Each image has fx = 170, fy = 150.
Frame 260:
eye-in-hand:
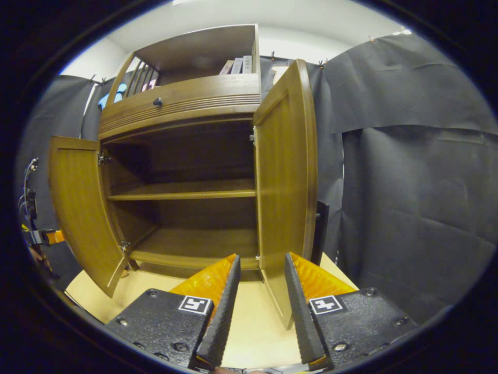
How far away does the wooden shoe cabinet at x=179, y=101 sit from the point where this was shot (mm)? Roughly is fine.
321
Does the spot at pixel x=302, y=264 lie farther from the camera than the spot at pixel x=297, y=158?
No.
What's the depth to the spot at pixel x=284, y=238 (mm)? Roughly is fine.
212
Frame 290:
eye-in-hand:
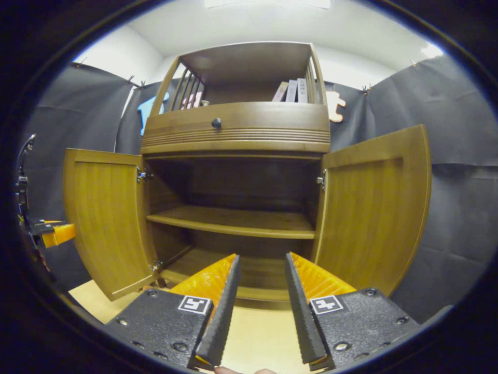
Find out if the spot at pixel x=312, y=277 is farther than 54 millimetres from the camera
Yes.
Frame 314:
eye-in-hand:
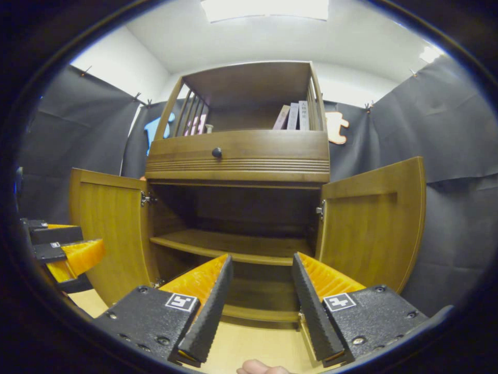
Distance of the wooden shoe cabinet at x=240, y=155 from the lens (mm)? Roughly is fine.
344
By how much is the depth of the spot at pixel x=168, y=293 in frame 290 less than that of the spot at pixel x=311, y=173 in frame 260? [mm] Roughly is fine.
67
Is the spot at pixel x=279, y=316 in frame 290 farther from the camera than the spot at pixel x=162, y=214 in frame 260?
No.
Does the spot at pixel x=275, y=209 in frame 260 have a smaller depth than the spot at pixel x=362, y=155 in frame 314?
Yes.
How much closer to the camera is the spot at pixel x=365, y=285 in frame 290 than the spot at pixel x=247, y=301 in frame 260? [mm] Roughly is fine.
238
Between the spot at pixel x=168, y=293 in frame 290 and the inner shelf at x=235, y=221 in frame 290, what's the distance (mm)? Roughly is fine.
394
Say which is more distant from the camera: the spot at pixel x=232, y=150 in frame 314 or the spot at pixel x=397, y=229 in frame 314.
spot at pixel x=232, y=150 in frame 314
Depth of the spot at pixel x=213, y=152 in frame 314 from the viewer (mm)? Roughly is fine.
350
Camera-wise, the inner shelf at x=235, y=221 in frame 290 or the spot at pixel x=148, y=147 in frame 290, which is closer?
spot at pixel x=148, y=147 in frame 290
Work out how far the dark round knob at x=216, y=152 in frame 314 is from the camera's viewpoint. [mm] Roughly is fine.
348
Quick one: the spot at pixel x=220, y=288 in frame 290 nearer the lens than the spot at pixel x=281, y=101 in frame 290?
Yes.
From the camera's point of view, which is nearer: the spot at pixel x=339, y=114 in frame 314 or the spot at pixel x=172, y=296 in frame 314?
spot at pixel x=172, y=296 in frame 314
